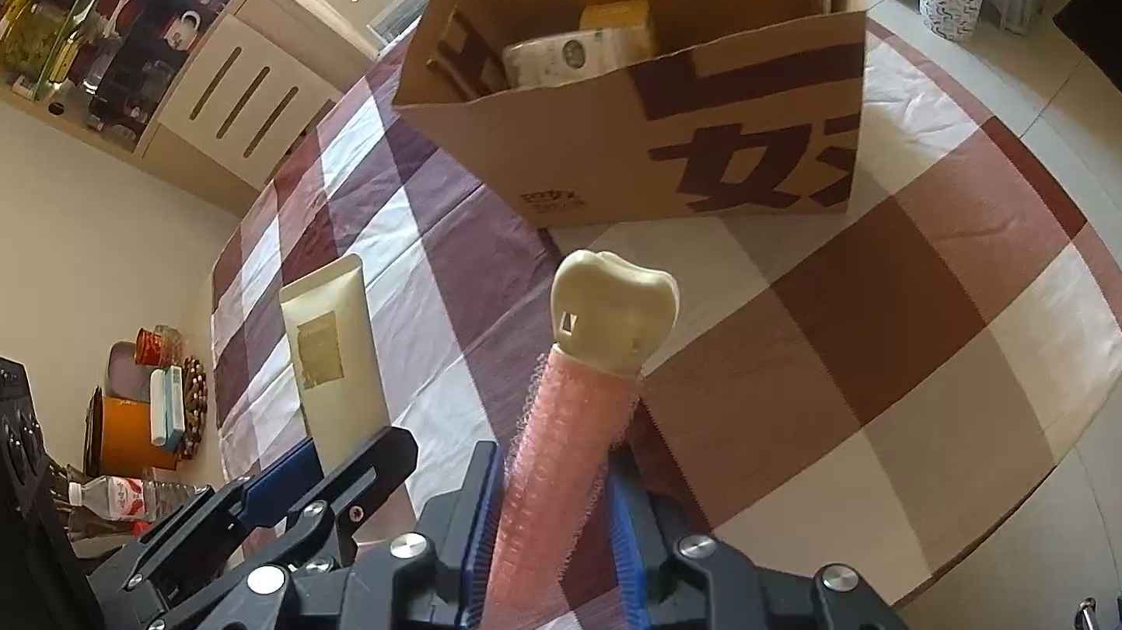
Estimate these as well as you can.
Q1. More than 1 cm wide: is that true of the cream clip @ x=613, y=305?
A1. Yes

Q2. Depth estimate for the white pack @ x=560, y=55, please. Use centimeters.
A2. The distance from the camera to the white pack @ x=560, y=55 is 25.3 cm.

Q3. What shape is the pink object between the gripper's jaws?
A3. It is a long cylinder.

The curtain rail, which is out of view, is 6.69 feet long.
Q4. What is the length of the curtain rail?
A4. The curtain rail is 6.69 feet long.

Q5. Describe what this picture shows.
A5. A gripper's dark jaws are around a pink bristly roller with a cream end piece, above a checked tablecloth that also holds an open cardboard box and a pale squeeze tube.

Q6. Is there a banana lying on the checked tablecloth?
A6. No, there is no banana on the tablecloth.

